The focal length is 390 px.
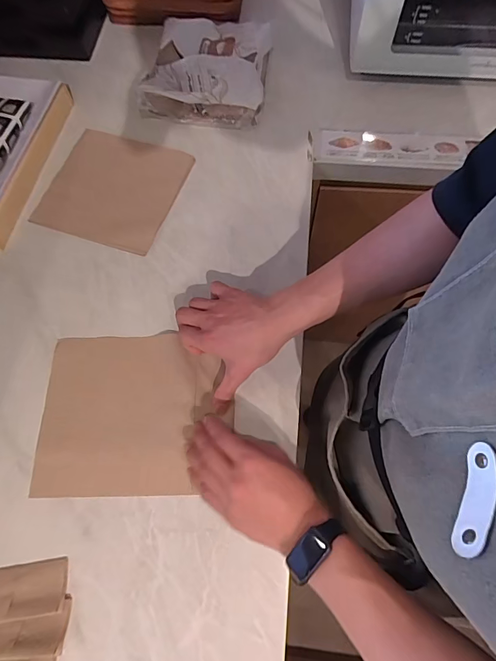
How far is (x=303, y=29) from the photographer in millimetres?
746

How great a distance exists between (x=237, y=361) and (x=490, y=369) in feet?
0.933

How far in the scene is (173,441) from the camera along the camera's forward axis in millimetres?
479

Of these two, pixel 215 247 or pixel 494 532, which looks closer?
pixel 494 532

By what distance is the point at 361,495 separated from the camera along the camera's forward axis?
38.2 cm

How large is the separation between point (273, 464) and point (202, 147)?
1.730 ft

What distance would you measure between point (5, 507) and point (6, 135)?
536 mm

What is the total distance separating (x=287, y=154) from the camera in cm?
64.8

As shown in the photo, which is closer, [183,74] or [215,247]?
[215,247]

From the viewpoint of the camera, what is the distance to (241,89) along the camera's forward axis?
2.149 ft

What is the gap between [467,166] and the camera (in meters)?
0.351

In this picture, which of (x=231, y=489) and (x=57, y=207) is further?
(x=57, y=207)

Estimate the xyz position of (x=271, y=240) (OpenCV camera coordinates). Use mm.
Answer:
(35, -136, 582)

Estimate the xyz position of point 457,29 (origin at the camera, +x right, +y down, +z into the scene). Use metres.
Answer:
(0.334, -0.480, 0.619)

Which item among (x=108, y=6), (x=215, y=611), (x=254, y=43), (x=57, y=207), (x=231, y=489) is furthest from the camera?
(x=108, y=6)

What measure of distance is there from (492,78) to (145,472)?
82.4 centimetres

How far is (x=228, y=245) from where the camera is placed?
0.583 meters

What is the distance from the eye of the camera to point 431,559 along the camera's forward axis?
233 millimetres

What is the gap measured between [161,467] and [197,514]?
6.9 centimetres

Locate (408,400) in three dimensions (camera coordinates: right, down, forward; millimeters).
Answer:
(118, 51, 286)

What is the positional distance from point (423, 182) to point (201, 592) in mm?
672

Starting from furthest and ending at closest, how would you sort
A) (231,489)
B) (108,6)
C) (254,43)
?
(108,6)
(254,43)
(231,489)

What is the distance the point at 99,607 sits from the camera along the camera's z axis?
1.357 ft
